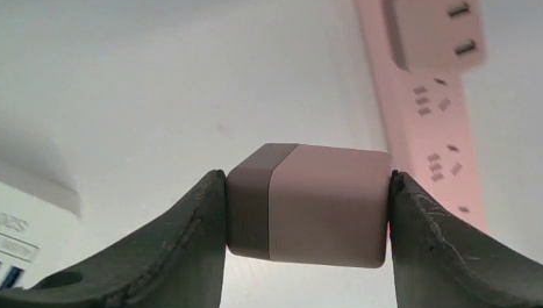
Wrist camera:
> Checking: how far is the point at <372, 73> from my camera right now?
I'd say 29.1 cm.
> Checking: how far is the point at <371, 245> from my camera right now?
I'd say 13.1 cm.
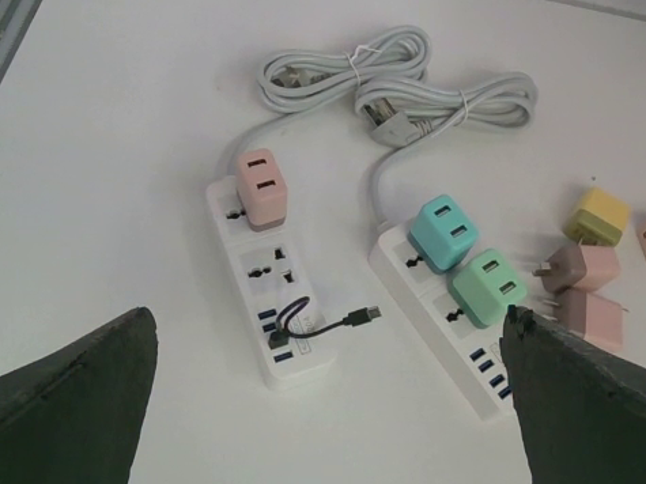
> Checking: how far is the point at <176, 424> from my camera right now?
I'd say 38.3 cm.
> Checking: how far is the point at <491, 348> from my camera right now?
I'd say 40.8 cm.
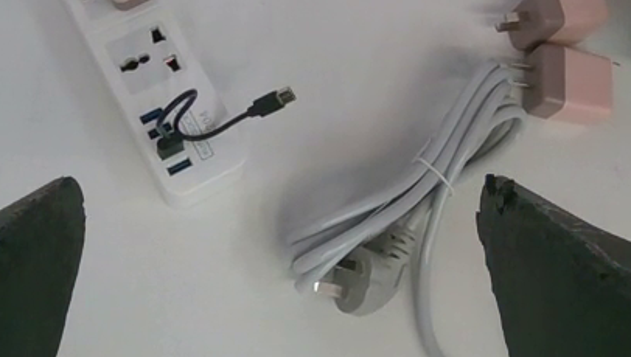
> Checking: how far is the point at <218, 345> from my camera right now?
I'd say 35.4 cm.
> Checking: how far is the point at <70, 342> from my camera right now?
I'd say 34.3 cm.
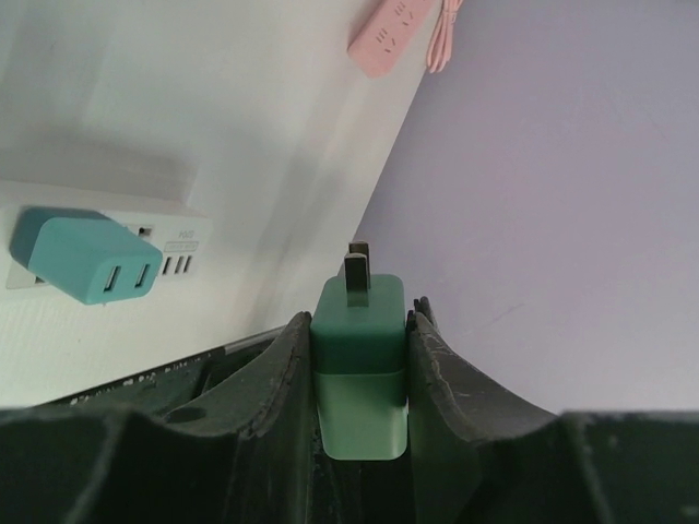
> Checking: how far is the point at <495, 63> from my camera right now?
I'd say 79.0 cm.
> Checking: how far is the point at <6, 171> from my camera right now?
I'd say 22.2 cm.
